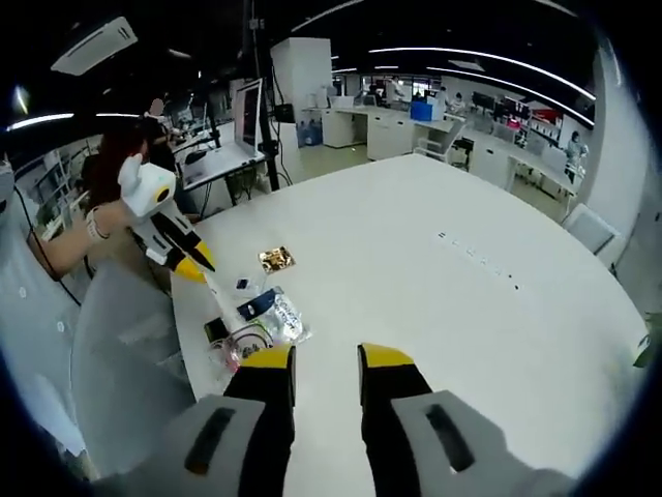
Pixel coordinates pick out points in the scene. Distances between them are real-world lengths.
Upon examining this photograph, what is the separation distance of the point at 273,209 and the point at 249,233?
11.6 cm

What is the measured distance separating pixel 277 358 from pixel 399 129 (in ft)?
9.112

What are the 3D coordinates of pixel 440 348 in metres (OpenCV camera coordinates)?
(0.167, 0.150, 0.272)

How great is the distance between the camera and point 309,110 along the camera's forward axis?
3.361m

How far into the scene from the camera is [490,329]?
27.7 centimetres

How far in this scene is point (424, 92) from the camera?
12.822ft

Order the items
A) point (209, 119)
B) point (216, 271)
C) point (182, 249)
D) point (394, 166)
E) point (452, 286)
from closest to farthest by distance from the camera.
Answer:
1. point (182, 249)
2. point (452, 286)
3. point (216, 271)
4. point (394, 166)
5. point (209, 119)

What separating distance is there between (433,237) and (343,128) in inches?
133.21

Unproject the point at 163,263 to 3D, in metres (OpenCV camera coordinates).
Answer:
(-0.225, 0.020, 0.235)

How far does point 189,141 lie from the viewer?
3.998 feet

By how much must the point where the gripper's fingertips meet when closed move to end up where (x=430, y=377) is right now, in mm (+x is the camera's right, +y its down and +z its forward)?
(130, 123, 113)

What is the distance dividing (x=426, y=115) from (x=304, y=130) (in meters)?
2.143

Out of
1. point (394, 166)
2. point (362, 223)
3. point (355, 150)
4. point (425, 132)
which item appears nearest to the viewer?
point (362, 223)

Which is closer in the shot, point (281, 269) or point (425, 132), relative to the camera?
point (281, 269)

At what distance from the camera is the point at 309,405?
8.90 inches

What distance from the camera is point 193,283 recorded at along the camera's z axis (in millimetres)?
395

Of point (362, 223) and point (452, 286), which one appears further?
point (362, 223)

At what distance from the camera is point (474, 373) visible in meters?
0.229

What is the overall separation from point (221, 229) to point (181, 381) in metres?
0.403

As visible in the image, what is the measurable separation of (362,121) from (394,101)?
1258 millimetres

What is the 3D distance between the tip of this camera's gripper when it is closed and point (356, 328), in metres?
0.201

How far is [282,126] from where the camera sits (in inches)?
76.82

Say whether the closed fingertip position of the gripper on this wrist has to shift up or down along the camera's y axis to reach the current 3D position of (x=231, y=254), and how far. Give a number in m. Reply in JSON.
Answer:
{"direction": "up", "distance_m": 0.043}

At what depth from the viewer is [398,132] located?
229.4cm

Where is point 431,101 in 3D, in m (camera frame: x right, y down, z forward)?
(1.389, -1.977, 2.210)

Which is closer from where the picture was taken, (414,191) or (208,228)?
(208,228)

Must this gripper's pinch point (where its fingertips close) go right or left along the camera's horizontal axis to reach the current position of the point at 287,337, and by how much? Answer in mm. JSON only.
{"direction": "left", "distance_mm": 74}
